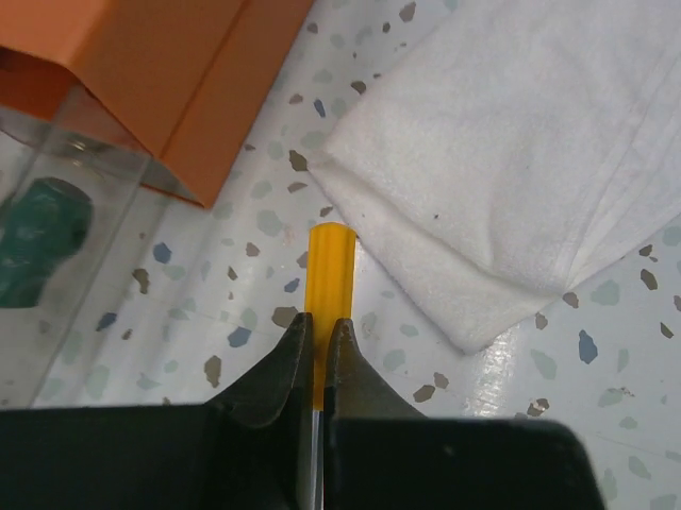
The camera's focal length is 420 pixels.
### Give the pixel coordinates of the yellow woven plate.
Not in frame

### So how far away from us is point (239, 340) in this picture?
About 26.4 cm

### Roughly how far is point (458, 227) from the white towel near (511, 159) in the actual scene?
About 5.9 cm

